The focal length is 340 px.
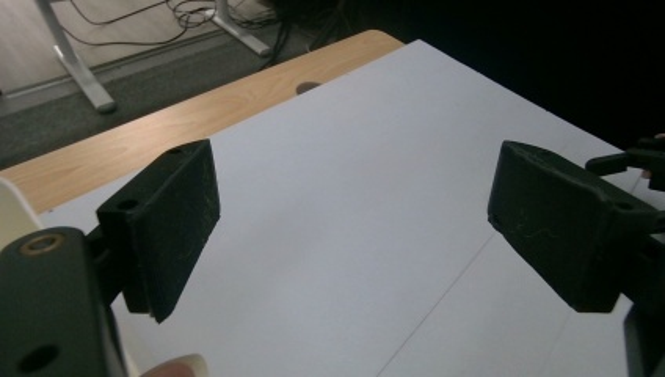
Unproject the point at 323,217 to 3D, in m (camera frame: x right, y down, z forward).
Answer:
(-0.009, 0.029, 0.343)

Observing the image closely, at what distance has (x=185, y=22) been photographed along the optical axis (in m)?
1.93

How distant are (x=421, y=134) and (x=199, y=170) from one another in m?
0.40

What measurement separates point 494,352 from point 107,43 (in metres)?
2.08

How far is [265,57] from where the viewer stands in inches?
70.29

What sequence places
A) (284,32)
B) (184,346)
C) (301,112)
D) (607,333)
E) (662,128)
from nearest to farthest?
(184,346) < (607,333) < (301,112) < (662,128) < (284,32)

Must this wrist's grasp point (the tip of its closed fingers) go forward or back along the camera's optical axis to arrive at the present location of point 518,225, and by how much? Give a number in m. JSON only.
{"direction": "back", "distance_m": 0.020}

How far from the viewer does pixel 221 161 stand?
1.236 feet

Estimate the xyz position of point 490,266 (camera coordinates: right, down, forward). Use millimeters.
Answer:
(155, 76, 333)

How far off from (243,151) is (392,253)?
20.1 cm

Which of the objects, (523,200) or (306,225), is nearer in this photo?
(523,200)

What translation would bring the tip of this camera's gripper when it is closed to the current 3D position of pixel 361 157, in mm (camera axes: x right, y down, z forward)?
(30, -32, 298)

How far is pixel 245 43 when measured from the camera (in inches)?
71.53

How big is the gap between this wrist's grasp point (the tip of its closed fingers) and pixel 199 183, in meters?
0.04

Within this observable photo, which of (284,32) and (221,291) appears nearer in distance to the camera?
(221,291)

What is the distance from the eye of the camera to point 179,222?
0.258 feet

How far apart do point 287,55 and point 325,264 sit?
5.603 ft

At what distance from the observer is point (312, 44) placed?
1580mm

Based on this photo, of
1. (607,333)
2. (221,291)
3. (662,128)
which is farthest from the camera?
(662,128)

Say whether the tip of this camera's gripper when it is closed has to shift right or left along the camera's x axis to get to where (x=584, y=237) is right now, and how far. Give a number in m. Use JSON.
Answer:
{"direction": "right", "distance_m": 0.047}

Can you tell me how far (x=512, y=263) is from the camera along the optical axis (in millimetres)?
340

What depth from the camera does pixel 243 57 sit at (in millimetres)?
1765

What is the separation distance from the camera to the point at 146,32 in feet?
5.93

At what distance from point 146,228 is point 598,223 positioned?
88 mm

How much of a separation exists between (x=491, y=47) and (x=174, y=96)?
1281 mm

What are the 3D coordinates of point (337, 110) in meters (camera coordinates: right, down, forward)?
(0.008, -0.105, 0.461)

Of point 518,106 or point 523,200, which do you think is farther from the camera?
point 518,106
